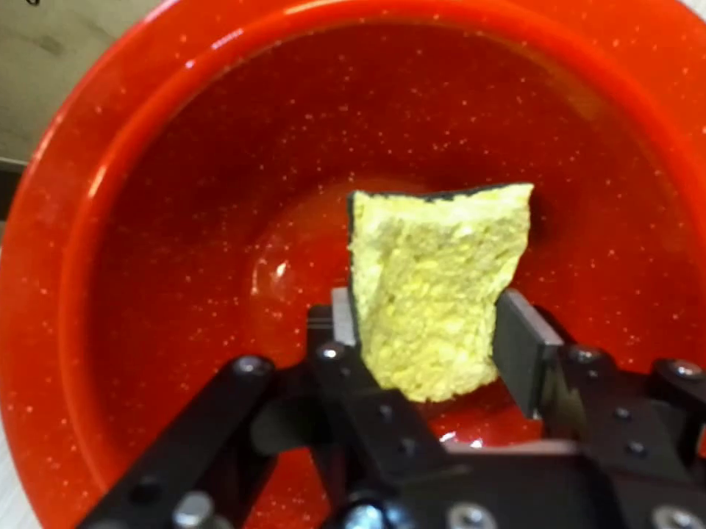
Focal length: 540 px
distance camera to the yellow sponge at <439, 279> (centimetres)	16
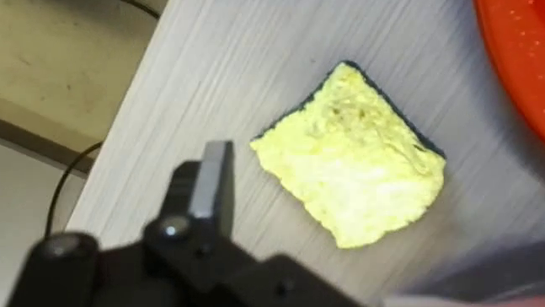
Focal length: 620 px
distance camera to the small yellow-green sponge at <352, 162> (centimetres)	24
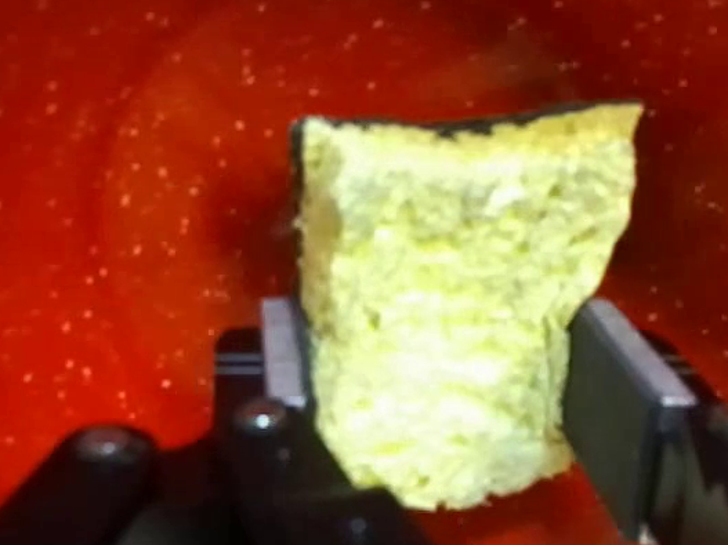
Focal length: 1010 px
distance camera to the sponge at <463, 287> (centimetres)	15
